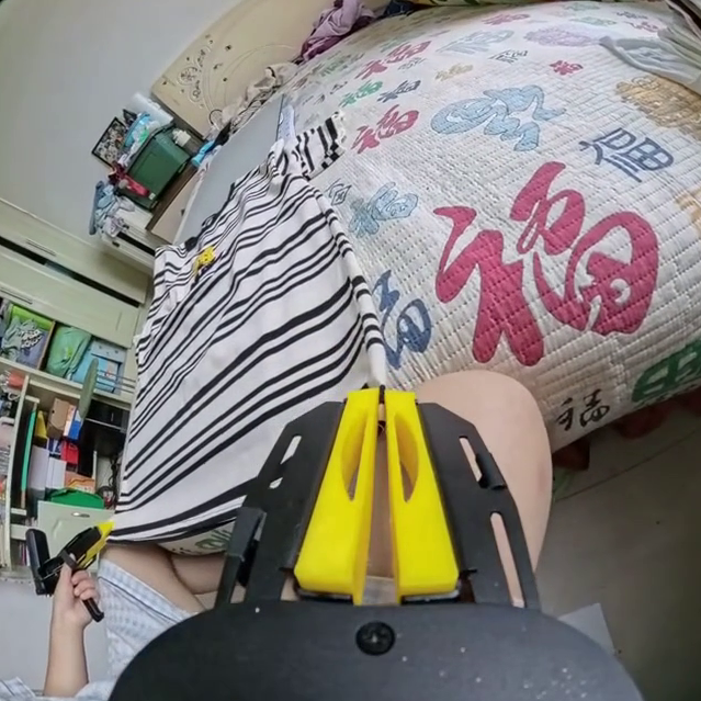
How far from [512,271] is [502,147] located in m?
0.170

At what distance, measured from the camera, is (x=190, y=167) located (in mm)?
1572

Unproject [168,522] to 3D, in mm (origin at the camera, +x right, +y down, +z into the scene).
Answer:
(-270, 233, 359)

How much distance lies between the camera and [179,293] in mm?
601

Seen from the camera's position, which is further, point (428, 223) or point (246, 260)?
point (246, 260)

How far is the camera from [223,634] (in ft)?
0.124

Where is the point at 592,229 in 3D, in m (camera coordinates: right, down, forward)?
(0.183, -0.103, 0.188)

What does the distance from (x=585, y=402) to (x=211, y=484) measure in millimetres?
405

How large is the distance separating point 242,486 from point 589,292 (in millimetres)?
369

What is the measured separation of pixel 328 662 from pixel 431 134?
463mm

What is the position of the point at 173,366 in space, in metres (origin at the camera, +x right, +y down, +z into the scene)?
(-0.300, 0.019, 0.484)

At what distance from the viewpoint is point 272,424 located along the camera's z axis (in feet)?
0.937

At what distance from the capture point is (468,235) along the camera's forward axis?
0.254 meters

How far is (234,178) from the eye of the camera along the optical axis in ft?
2.510

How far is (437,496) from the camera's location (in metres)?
0.070

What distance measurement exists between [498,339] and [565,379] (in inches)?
2.50

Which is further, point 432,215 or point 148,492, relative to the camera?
point 148,492

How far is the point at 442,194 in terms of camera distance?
292 mm

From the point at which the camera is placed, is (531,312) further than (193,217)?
No

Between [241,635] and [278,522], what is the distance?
0.097 feet

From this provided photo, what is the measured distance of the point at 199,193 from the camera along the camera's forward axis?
104.2 centimetres

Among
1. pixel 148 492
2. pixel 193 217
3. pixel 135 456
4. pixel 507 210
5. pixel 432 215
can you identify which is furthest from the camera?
pixel 193 217

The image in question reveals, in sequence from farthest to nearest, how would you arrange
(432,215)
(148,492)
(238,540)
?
(148,492), (432,215), (238,540)
